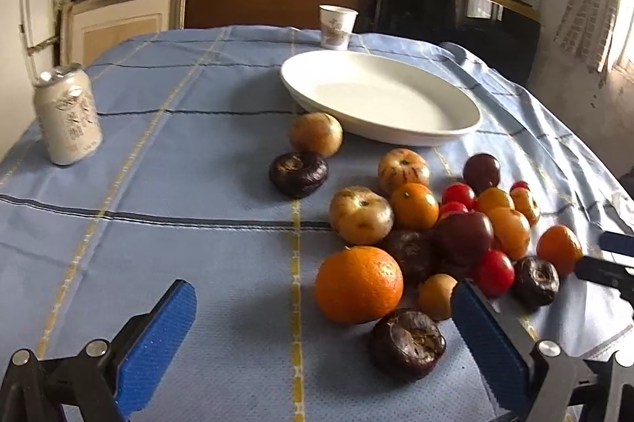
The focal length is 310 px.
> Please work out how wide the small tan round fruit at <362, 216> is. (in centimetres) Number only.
4.4
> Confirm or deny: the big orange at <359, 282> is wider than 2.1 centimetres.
Yes.
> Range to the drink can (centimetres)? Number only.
19.7
